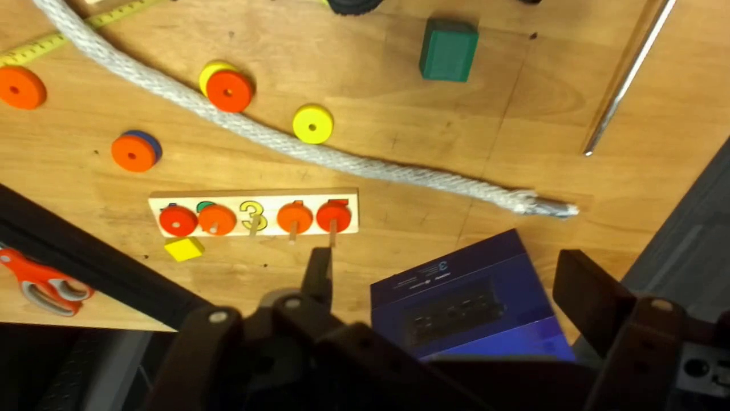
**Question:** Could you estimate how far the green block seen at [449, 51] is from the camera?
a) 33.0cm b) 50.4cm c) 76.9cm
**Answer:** a)

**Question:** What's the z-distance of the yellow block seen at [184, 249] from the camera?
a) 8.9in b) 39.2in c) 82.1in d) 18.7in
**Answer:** d)

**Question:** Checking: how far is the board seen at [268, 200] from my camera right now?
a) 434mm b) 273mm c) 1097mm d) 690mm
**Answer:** a)

